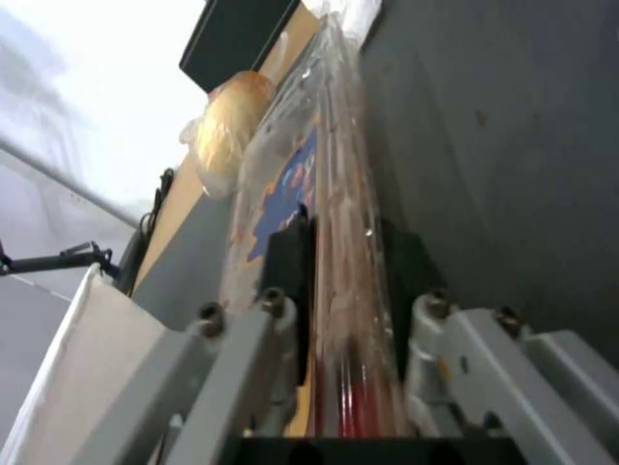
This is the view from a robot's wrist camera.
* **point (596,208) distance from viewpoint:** 97 mm
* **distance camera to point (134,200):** 857 mm
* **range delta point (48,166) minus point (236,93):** 497 mm
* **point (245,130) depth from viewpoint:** 282 mm
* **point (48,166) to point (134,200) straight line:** 199 mm
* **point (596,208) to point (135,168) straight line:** 884 mm
